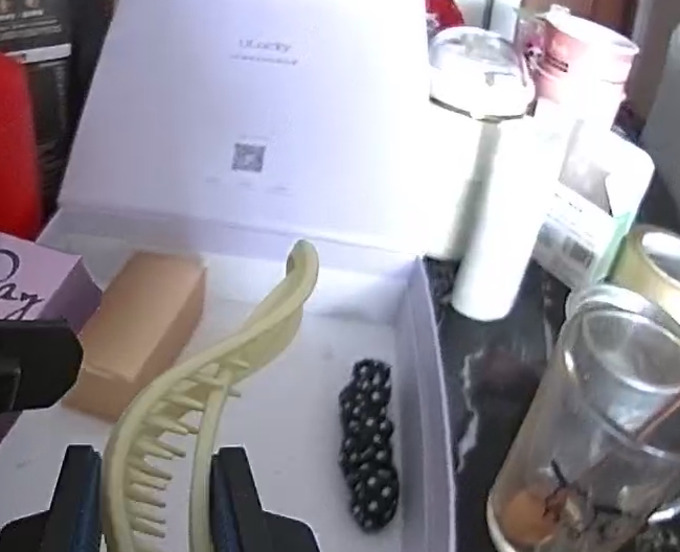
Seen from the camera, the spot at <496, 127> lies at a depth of 16.7 in.
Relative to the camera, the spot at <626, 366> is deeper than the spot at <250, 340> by 5.7 in.
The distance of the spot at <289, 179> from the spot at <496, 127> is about 5.9 in.
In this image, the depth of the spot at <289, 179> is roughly 15.2 in.
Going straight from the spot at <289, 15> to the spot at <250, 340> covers 14.1 in.
